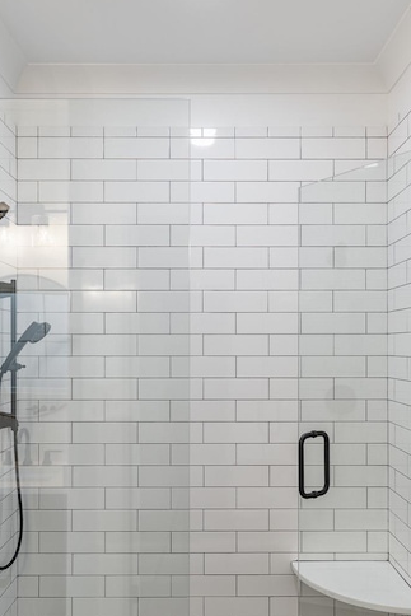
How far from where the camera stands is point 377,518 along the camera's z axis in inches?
79.1

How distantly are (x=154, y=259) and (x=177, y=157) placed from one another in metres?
0.25

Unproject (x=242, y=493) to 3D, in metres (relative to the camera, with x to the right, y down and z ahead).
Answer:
(0.17, 0.85, 2.65)

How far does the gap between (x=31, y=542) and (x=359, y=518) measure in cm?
117

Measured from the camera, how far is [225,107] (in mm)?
2846

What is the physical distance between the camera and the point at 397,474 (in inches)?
78.4

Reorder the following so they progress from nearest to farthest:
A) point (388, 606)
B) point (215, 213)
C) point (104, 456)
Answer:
point (104, 456) < point (388, 606) < point (215, 213)

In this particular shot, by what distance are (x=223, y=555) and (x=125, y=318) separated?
166cm

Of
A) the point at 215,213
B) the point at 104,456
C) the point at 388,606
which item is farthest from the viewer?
the point at 215,213

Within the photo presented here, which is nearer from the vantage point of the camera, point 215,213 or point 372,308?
point 372,308

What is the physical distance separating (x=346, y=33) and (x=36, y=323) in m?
1.87

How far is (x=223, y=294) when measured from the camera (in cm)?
276

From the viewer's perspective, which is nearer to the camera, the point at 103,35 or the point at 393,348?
the point at 393,348

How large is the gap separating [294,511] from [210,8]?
6.76 feet

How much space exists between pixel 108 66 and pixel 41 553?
7.06ft

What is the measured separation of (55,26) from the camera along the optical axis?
246 cm

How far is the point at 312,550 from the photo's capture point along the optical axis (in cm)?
203

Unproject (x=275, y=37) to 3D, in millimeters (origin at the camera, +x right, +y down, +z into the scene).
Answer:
(278, -1058, 2568)

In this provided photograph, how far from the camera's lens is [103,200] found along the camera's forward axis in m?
1.43

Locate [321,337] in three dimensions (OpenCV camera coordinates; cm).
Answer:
(40, 11, 209)

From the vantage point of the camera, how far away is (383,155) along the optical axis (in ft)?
9.35

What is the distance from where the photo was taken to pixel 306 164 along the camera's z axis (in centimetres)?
283

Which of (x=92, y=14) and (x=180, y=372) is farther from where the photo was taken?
(x=92, y=14)
